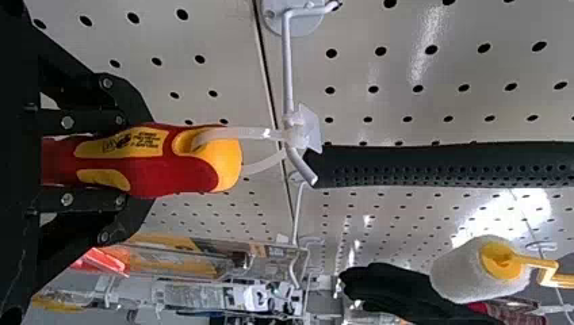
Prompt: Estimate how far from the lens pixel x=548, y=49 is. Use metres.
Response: 0.165 m from the camera.

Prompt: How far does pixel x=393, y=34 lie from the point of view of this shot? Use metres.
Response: 0.164 m or so.

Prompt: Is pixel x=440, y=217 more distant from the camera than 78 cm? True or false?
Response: False

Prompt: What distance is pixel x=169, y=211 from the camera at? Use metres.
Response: Pixel x=169, y=211 sits about 0.385 m away.

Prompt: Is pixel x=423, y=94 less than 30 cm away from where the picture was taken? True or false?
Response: True

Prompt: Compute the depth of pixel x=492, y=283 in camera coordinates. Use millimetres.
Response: Estimated at 203 mm.

